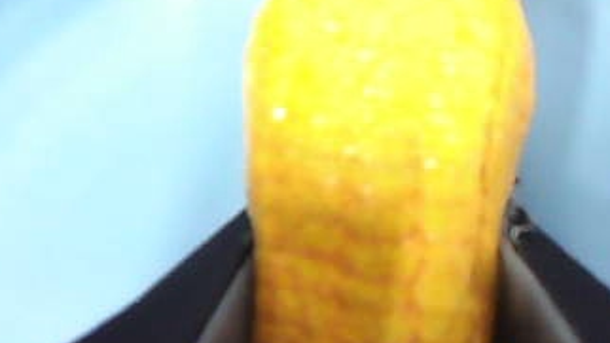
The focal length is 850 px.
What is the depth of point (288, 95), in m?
0.106
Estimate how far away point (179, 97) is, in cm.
15.7
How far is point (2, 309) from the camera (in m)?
0.153
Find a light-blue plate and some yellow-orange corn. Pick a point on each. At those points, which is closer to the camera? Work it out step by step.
Light-blue plate: pixel (4, 179), depth ≈ 15.8 cm
Yellow-orange corn: pixel (387, 179), depth ≈ 10.2 cm
Compare the depths: 10.2 < 15.8
Closer: yellow-orange corn
